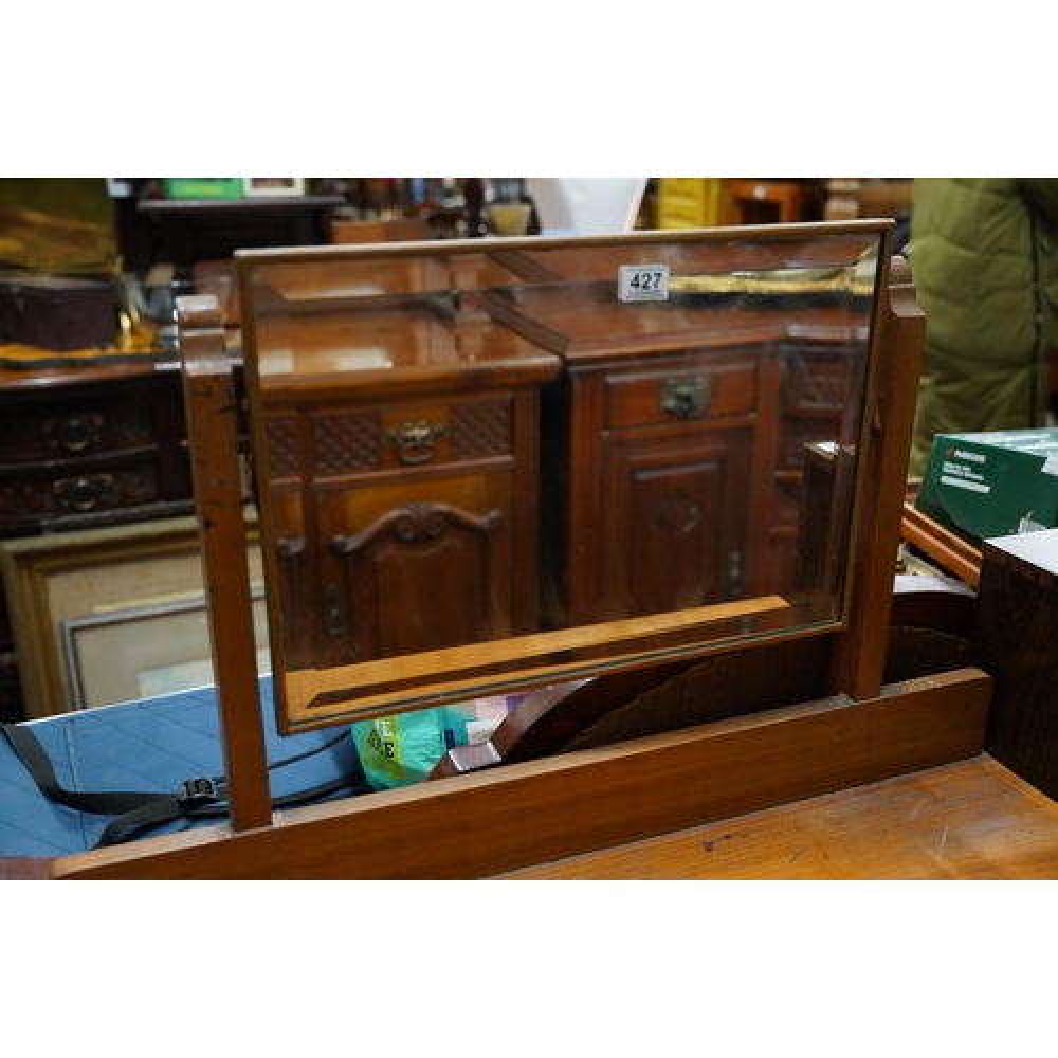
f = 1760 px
* **the mirror support post at pixel (223, 555) width, estimated:** 0.03 metres.
* **est. length of the wooden batten:** 0.80 metres.
* **larger of pair the wooden mirror frame at pixel (530, 646) and the mirror support post at pixel (223, 555):** The wooden mirror frame.
* **the wooden batten depth (from camera):** 1.50 metres.
